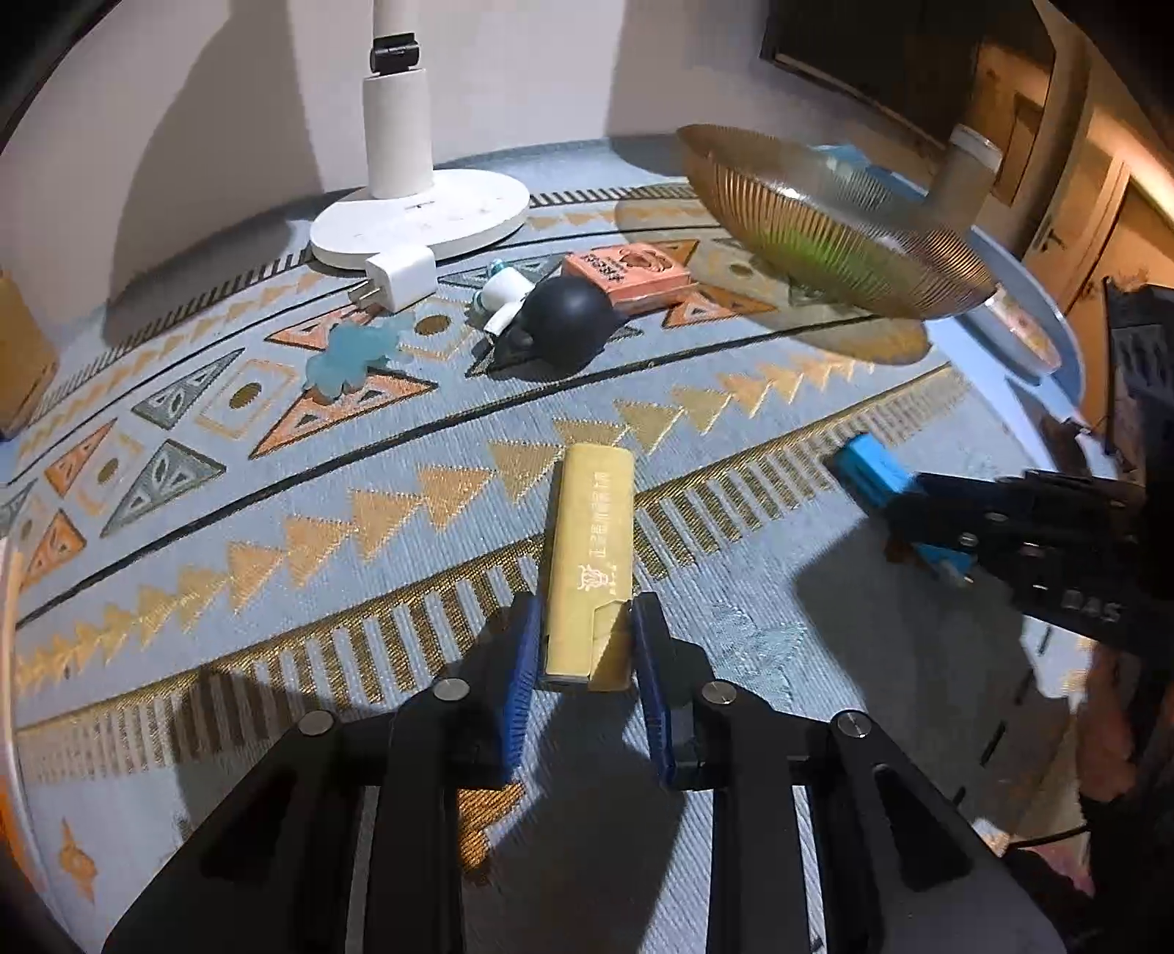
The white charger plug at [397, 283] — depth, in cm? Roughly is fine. 19
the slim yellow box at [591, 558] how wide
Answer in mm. 25
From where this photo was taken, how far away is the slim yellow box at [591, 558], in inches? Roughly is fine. 5
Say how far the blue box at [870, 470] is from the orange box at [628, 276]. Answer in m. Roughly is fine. 0.14
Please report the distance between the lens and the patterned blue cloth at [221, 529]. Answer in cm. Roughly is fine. 13
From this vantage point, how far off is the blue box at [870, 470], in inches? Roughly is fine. 6
